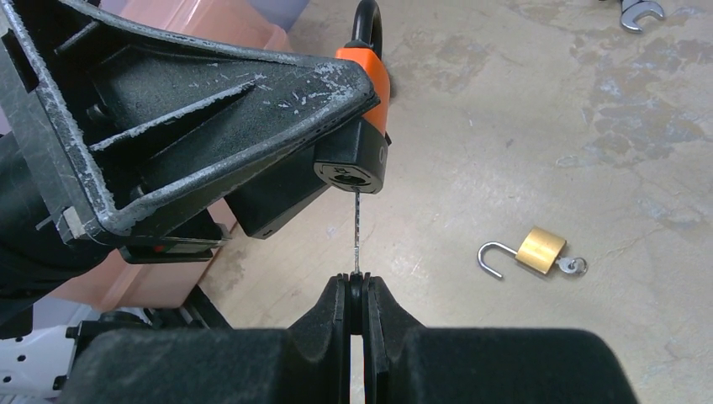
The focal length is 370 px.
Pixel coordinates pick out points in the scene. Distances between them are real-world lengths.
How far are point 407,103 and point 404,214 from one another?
15.6 centimetres

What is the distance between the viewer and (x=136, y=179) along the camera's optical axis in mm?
108

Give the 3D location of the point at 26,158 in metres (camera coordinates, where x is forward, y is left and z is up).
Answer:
(0.110, 0.103, 0.015)

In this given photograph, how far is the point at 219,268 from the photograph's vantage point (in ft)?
1.753

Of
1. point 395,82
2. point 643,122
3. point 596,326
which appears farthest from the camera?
point 395,82

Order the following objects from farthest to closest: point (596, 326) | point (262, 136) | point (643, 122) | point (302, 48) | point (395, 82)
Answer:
point (302, 48) → point (395, 82) → point (643, 122) → point (596, 326) → point (262, 136)

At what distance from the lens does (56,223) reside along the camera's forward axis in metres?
0.101

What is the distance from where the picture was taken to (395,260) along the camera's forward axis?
16.07 inches

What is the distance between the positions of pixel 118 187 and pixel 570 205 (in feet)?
1.179

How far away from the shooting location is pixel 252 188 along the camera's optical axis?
164mm

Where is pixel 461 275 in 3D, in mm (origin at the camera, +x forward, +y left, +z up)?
(369, -99, -69)

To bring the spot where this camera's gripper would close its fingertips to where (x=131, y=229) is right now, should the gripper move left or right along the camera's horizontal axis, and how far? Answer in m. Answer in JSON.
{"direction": "left", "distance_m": 0.060}

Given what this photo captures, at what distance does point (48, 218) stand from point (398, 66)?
0.462 metres

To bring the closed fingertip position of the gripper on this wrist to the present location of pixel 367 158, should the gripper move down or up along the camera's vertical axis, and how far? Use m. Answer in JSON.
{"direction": "up", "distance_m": 0.042}

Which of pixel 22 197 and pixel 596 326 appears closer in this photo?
pixel 22 197

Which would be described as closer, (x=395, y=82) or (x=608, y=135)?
(x=608, y=135)

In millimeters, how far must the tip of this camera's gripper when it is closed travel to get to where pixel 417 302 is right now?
250

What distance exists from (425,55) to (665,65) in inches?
10.33

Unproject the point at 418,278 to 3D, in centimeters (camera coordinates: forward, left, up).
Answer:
(38.9, -5.8, -7.6)

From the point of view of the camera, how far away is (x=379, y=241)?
1.396 feet

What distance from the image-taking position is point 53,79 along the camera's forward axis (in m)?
0.102

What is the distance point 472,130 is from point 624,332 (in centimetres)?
24.5

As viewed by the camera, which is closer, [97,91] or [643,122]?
[97,91]

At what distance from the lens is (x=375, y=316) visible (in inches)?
3.58

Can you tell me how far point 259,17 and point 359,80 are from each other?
0.409m

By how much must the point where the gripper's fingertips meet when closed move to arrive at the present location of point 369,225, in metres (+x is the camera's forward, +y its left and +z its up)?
(0.292, -0.009, 0.003)

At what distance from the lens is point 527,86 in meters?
0.408
